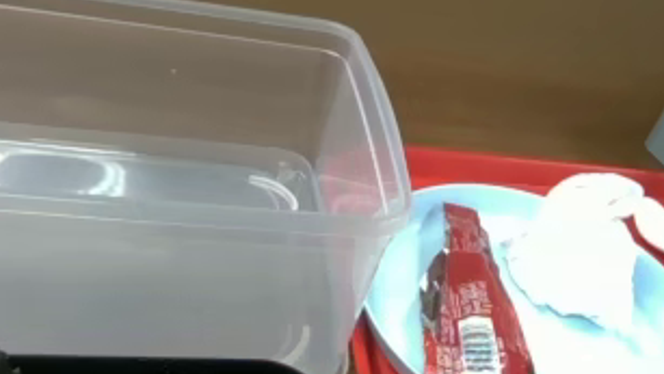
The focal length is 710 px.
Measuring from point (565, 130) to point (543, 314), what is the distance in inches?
9.61

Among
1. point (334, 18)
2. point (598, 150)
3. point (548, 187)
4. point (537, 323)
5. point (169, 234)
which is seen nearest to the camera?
point (169, 234)

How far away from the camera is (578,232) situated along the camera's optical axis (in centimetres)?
37.2

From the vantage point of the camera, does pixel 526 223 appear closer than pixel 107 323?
No

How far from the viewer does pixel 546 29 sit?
2.142 ft

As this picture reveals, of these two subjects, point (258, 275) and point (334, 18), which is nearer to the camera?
point (258, 275)

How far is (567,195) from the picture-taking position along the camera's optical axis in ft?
1.240

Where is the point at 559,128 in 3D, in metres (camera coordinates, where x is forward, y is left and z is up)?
(0.574, -0.189, 0.049)

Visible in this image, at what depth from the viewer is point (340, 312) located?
28.0cm

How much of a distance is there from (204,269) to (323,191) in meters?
0.157

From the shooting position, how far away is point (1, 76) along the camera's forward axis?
38.5cm

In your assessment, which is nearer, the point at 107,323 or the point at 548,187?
the point at 107,323

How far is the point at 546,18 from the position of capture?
2.121ft

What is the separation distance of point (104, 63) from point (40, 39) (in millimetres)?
35

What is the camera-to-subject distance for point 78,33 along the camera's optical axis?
1.226 feet

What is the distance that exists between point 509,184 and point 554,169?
3.6 cm

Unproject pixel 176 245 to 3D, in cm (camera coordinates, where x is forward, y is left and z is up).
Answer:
(24.2, 5.2, -1.9)

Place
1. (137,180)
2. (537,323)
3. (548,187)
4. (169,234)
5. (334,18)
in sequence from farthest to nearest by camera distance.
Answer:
(334,18)
(548,187)
(137,180)
(537,323)
(169,234)

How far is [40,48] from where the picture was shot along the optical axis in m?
0.377

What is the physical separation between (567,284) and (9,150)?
1.035 ft

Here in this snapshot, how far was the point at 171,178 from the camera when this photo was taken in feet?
1.334

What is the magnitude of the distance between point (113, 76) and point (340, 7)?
0.881 ft

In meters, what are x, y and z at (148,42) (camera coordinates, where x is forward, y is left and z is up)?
(0.379, 0.099, 0.079)
